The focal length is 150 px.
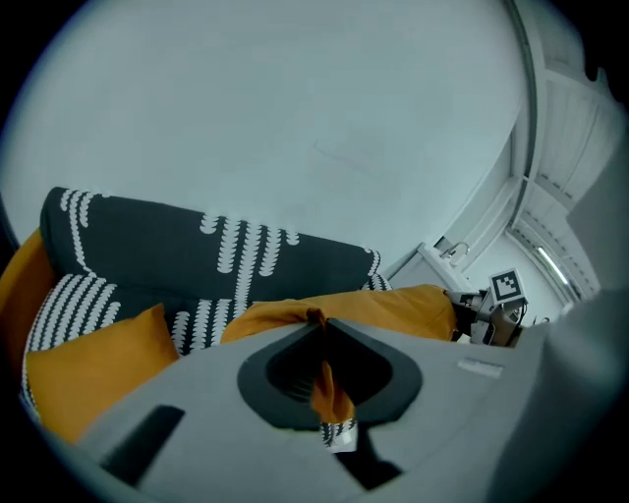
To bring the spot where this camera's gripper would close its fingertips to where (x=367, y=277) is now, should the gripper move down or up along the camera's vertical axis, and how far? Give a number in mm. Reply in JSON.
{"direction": "down", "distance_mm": 91}

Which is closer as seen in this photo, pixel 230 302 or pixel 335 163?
pixel 335 163

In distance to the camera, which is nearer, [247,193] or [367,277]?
[247,193]

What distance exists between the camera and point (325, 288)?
25.93 inches

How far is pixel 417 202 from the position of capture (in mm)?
641

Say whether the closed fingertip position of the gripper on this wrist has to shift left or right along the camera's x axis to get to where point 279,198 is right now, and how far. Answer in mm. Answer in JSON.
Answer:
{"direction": "left", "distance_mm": 127}

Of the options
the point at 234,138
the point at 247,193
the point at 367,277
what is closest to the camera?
the point at 234,138

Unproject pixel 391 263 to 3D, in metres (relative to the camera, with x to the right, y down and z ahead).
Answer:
(0.507, 0.095, 0.963)

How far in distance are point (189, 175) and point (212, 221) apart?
0.476ft

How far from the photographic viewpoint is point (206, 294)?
0.44 m

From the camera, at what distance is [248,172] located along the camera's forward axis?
1.171ft

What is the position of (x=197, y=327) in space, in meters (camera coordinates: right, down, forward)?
(-0.404, 0.260, 0.383)

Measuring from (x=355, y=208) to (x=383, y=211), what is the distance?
156 millimetres

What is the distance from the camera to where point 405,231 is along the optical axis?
76.2 centimetres

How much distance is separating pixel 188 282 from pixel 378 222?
2.568ft

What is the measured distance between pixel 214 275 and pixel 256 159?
1.215ft

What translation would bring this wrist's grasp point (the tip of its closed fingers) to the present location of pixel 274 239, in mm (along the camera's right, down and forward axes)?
(-147, -88, 355)

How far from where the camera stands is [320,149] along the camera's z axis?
0.38 metres

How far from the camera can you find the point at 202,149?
27.5 cm

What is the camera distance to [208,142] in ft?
0.89

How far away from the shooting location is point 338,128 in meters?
0.34

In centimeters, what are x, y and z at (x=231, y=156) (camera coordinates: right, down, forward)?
(-22.3, -24.2, 31.5)

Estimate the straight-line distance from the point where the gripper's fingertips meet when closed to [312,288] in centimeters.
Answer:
52.7

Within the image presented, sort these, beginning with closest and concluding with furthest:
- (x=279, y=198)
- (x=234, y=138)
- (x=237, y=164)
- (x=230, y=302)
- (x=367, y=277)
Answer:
(x=234, y=138), (x=237, y=164), (x=279, y=198), (x=230, y=302), (x=367, y=277)

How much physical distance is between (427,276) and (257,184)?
1099mm

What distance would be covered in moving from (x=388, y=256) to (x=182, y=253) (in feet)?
3.28

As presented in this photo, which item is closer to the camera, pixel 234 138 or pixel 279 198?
pixel 234 138
